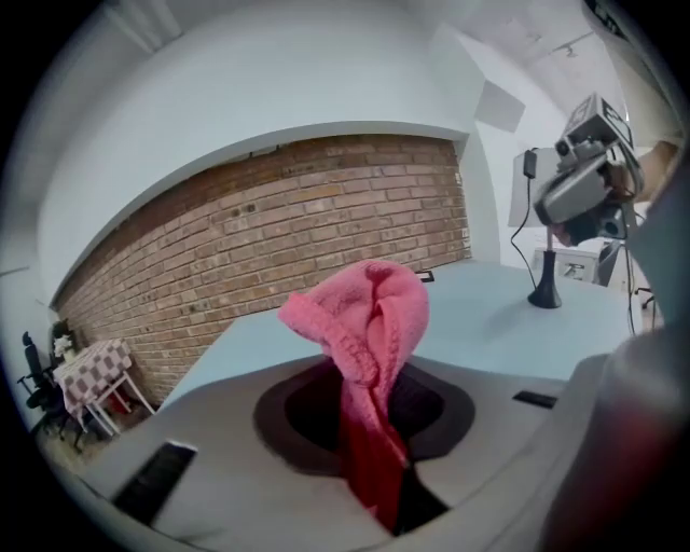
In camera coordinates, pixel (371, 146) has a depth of 63 cm.
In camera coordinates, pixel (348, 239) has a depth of 69 cm.
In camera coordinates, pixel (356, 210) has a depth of 67 cm.
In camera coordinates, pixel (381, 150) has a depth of 64 cm.
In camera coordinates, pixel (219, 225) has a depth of 58 cm.
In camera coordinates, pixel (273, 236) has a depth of 63 cm.
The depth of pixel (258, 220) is 61 cm.
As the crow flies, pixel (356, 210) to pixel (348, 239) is 13 cm.
